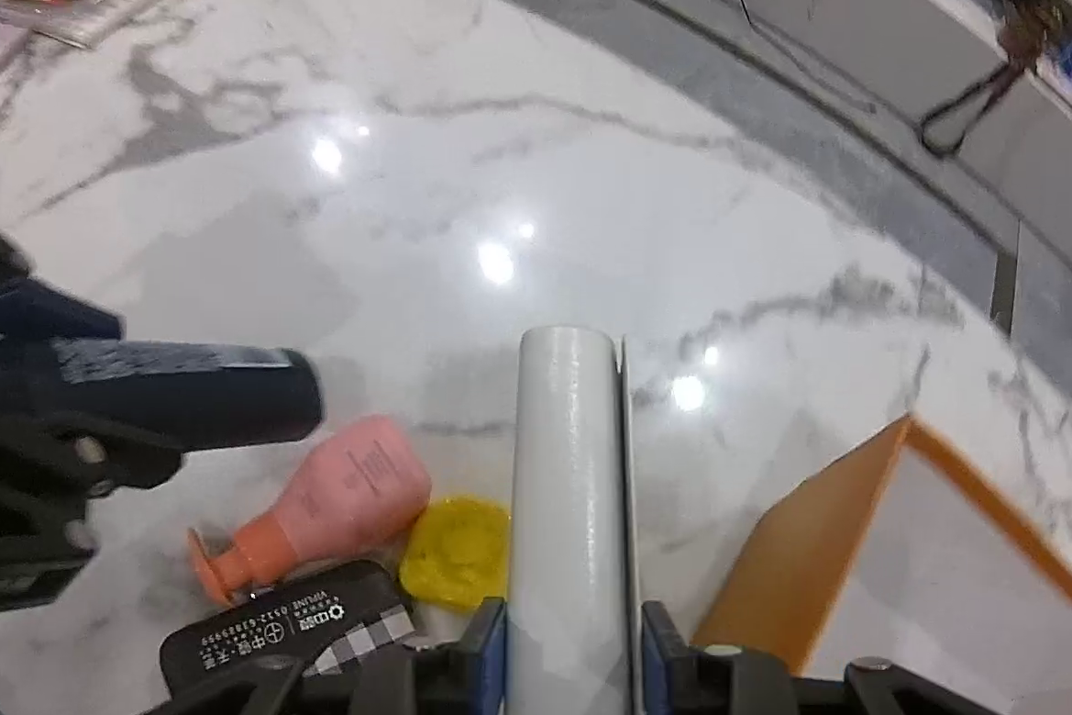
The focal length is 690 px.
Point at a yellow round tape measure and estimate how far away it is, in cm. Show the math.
Pixel: (458, 549)
Edge pixels: (450, 613), (456, 495)
Apparent size = sqrt((456 - 450)^2 + (613 - 495)^2) = 118 px
Actual size: about 4.9 cm
Distance from the camera = focal length * actual size / apparent size = 690 * 4.9 / 118 = 28.7 cm
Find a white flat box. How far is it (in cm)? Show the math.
Pixel: (573, 498)
Edge pixels: (511, 553), (634, 553)
Apparent size = 634 - 511 = 123 px
Actual size: about 2.5 cm
Distance from the camera = focal length * actual size / apparent size = 690 * 2.5 / 123 = 14.0 cm
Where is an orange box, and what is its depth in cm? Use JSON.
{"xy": [954, 572], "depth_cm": 28.8}
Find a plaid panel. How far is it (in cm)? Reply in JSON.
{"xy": [293, 631], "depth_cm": 24.5}
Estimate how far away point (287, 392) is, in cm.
20.6
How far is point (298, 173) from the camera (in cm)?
35.4
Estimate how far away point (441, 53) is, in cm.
42.5
